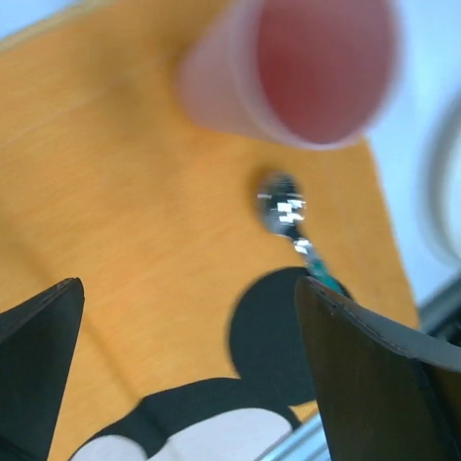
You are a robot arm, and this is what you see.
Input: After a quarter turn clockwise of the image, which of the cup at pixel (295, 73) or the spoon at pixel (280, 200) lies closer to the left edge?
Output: the spoon
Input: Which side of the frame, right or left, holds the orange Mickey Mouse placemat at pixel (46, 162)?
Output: left
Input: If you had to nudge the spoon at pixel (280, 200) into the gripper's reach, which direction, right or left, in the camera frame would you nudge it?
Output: left
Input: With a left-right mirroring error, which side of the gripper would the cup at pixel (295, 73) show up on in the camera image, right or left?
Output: left
